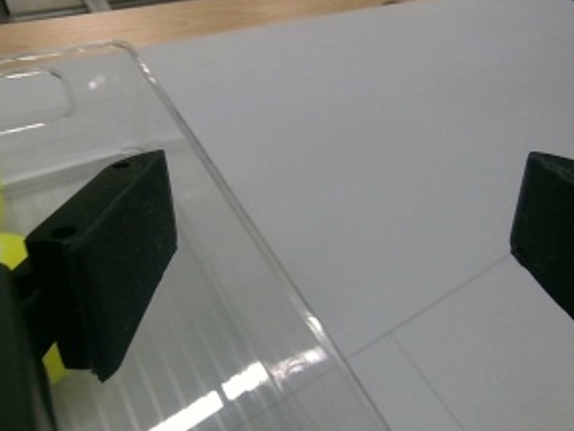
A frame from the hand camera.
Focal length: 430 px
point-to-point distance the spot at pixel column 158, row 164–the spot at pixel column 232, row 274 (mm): 150
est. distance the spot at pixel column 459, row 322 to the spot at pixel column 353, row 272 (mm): 66
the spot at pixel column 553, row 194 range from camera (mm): 84
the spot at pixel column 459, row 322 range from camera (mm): 239
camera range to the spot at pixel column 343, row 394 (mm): 144
